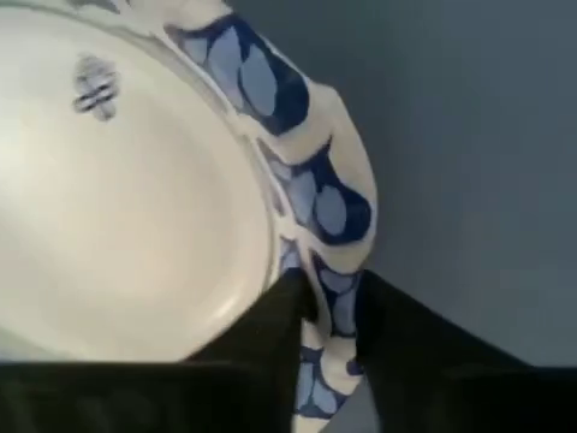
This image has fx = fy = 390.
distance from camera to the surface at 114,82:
11 centimetres
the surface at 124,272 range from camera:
13 centimetres
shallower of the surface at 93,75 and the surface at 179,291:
the surface at 93,75
